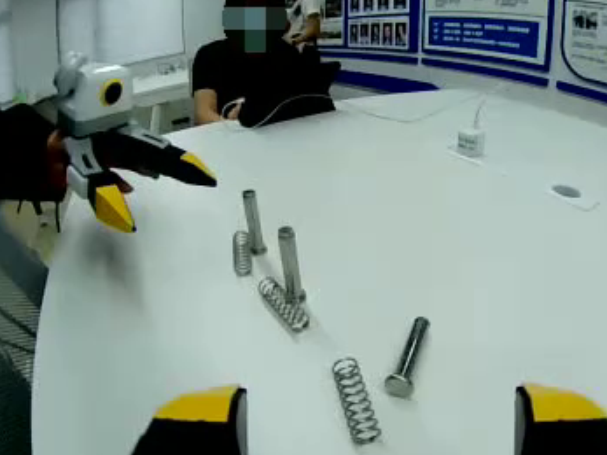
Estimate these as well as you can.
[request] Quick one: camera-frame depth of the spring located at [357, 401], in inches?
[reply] 7.2in
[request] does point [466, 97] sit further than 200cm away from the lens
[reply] Nope
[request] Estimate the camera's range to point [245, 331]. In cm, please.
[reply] 24.5cm
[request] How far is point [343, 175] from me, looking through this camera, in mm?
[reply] 472mm
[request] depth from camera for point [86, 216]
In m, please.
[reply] 0.440m
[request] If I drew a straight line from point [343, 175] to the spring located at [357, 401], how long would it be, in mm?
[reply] 331mm
